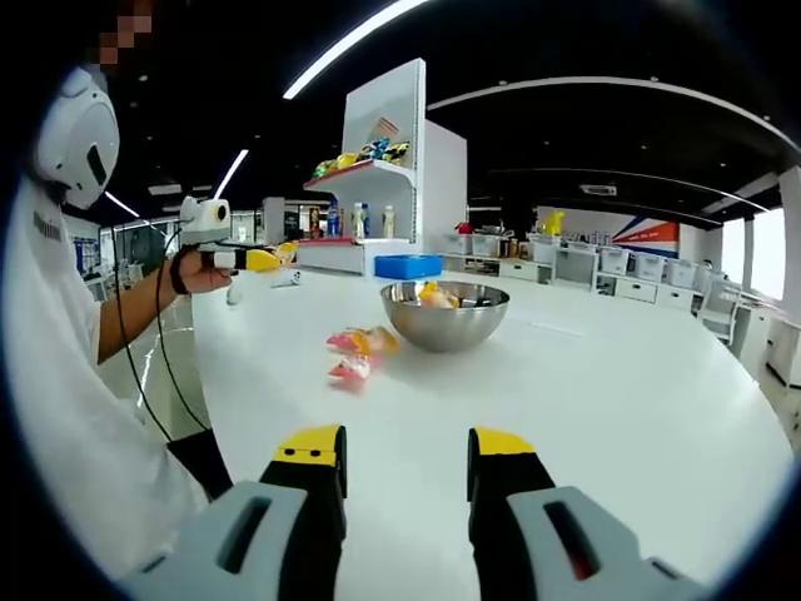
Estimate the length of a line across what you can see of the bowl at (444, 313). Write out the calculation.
Actual size ≈ 15.8 cm
Edge pixels: (388, 316), (503, 316)
Size in pixels = 503 - 388 = 115 px
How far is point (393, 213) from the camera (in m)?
1.369
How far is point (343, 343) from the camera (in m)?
0.386
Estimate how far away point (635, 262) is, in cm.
167.1
